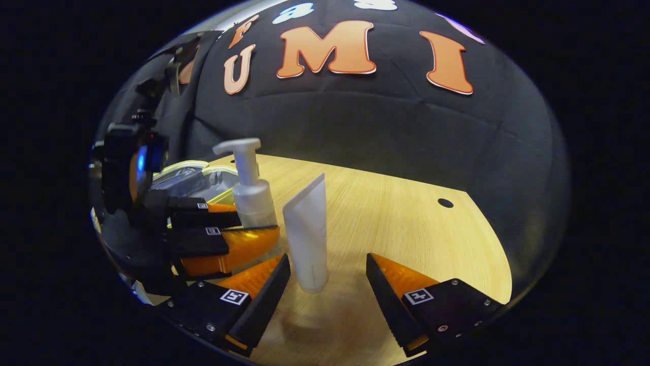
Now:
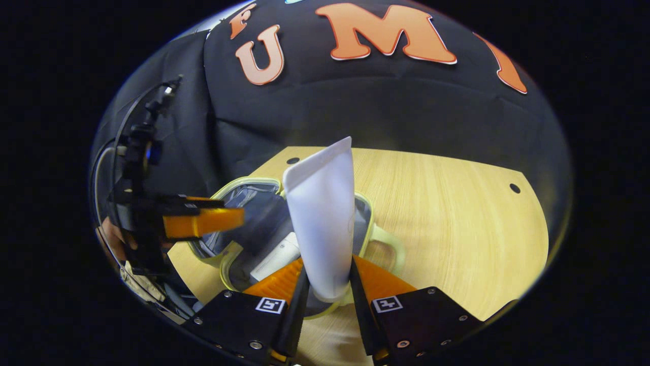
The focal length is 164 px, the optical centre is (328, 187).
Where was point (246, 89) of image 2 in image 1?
[221, 96]
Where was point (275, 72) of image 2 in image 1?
[240, 85]
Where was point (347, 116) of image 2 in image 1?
[280, 126]
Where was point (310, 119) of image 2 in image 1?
[255, 127]
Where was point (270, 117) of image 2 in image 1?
[230, 122]
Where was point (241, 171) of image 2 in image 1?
hidden
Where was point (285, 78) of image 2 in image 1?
[246, 90]
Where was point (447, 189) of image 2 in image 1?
[347, 191]
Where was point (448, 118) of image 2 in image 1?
[364, 126]
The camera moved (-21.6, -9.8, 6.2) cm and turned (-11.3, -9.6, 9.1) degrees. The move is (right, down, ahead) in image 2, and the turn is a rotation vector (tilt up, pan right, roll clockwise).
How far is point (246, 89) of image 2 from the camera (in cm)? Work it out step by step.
Same point in image 1: (221, 96)
Lens distortion: too large to triangulate
Depth by eye ≈ 53.6 cm
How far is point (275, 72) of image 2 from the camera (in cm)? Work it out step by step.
Same point in image 1: (240, 85)
Lens distortion: too large to triangulate
Depth by eye ≈ 44.1 cm
